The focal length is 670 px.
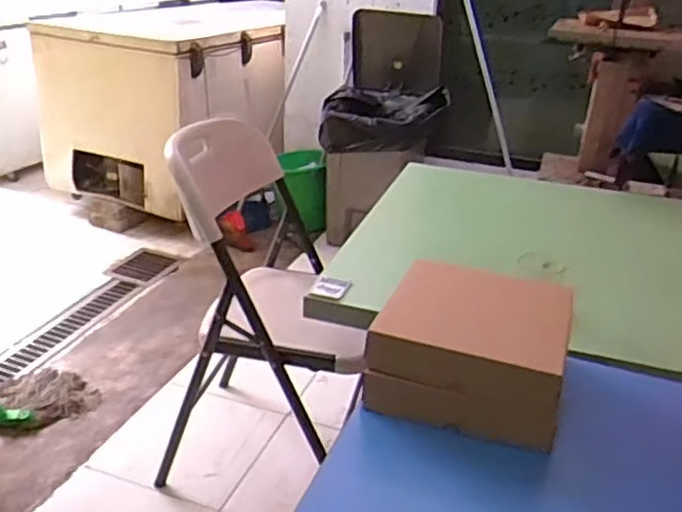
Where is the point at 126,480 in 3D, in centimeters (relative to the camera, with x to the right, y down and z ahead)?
(-55.9, 58.4, 176.2)

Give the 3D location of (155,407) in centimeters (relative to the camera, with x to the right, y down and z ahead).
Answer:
(-55.1, 44.9, 201.0)

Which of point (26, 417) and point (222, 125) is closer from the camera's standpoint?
point (222, 125)

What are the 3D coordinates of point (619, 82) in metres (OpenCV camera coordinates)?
(0.855, -0.530, 2.065)

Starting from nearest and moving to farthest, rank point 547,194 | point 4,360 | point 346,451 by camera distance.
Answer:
1. point 346,451
2. point 547,194
3. point 4,360

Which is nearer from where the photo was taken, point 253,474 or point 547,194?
point 547,194

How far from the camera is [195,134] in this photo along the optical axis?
164.9cm

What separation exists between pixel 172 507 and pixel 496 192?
113.2 cm

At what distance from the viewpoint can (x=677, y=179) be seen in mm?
1651

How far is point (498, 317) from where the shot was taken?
833mm

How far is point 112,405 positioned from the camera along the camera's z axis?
6.833ft

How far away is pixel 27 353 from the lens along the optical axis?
257.2cm

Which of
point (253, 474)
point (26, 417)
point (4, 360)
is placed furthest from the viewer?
point (4, 360)

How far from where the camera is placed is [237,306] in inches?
57.62

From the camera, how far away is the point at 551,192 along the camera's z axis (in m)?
1.642

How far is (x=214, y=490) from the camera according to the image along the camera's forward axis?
178.3 cm

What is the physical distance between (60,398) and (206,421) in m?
0.532

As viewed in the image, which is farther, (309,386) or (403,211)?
(309,386)

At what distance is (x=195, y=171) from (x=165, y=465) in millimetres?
745

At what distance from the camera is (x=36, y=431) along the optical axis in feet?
6.605

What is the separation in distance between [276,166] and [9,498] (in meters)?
1.080

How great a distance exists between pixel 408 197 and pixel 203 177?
21.71 inches

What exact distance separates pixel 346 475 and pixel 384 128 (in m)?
2.309
